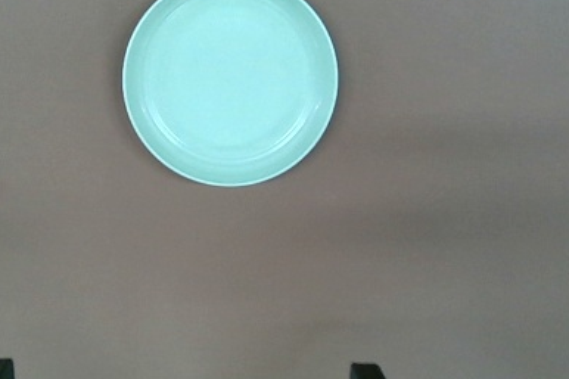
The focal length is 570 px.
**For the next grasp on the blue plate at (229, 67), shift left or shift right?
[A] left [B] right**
B

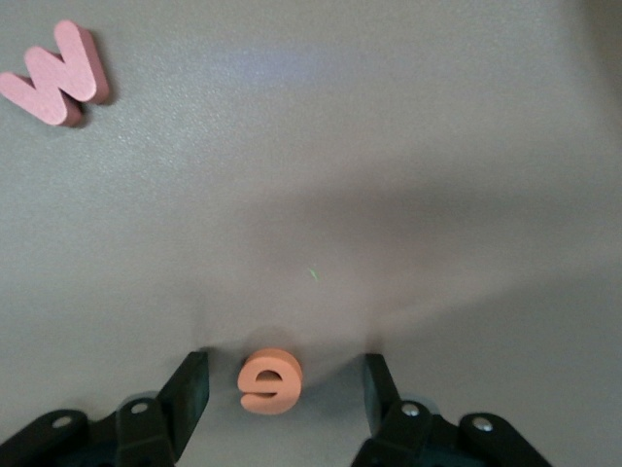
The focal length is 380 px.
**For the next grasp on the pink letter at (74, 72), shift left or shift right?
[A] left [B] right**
A

